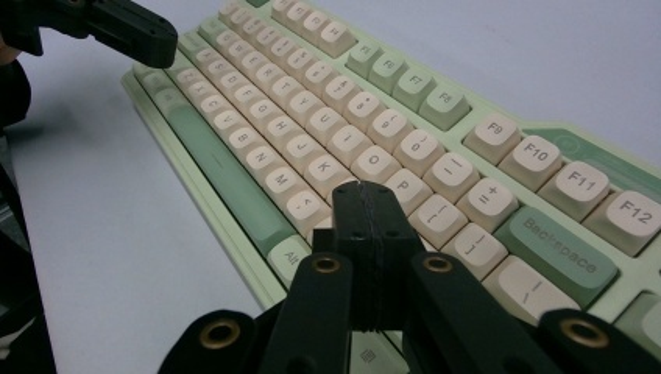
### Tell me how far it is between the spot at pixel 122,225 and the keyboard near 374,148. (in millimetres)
155

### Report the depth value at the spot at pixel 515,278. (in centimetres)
11.8

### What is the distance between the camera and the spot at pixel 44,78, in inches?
12.0

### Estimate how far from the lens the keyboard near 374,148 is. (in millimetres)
160

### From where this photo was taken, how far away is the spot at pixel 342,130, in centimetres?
17.0

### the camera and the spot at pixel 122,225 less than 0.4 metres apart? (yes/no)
yes

